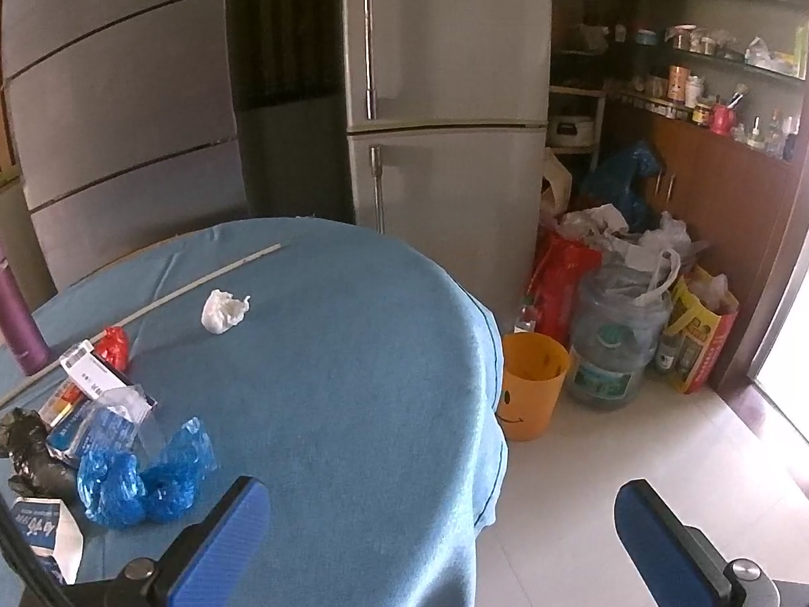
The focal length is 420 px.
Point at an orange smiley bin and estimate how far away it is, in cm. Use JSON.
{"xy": [531, 385], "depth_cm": 93.6}
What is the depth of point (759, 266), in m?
0.913
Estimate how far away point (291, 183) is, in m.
1.370
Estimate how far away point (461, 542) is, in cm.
29.5
